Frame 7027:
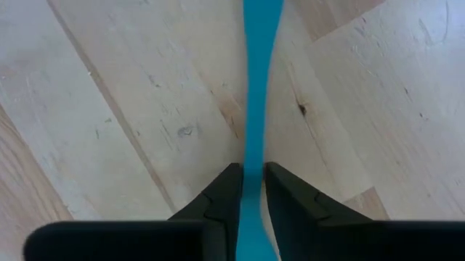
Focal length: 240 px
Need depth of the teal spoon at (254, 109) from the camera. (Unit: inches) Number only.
4.1
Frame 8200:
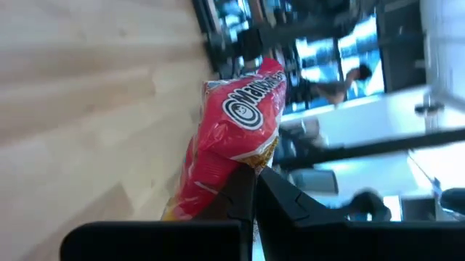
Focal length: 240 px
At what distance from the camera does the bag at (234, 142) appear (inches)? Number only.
3.8
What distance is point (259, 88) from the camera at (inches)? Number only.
4.7
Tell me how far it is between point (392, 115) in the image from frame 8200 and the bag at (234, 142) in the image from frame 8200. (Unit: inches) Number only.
166.4
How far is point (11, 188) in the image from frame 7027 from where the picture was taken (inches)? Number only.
4.2
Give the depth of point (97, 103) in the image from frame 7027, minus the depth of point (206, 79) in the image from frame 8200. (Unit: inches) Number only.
-20.7
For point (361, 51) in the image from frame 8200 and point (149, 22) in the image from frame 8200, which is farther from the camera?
point (361, 51) in the image from frame 8200
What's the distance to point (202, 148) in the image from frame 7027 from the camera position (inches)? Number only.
4.2
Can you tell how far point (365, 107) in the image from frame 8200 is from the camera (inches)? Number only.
143.0
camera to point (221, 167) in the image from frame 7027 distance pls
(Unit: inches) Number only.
4.3
